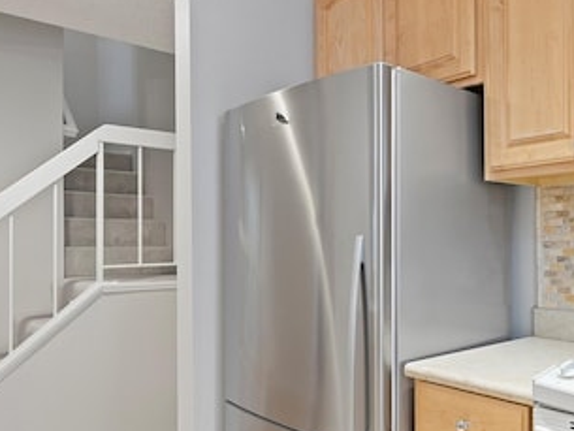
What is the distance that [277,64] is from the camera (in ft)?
7.87

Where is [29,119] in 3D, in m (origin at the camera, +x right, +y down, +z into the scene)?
(-1.52, -0.57, 3.80)

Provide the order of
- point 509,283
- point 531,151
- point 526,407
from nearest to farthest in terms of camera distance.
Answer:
point 526,407, point 531,151, point 509,283

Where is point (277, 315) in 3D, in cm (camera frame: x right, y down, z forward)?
(-2, 32, 186)

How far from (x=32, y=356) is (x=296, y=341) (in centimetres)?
177

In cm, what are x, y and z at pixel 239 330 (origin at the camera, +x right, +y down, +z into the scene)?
(-15, 40, 206)

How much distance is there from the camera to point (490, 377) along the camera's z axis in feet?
4.53

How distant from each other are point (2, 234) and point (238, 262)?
7.01 feet

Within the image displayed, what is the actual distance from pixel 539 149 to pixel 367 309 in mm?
654

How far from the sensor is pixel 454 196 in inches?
67.2

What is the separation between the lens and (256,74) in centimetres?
235

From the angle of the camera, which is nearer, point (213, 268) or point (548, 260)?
point (548, 260)

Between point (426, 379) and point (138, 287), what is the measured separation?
2.14 meters

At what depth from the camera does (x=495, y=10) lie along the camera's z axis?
1.71 metres

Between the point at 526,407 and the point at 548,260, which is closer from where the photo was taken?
the point at 526,407

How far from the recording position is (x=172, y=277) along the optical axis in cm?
353

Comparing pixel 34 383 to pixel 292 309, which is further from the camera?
pixel 34 383

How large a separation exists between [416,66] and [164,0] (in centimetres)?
145

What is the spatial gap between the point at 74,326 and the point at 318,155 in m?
1.96

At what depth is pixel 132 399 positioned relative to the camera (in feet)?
10.7

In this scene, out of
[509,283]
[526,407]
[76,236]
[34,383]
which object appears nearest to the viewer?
[526,407]

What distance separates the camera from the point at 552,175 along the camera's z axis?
5.29 ft

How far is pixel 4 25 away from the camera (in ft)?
12.3
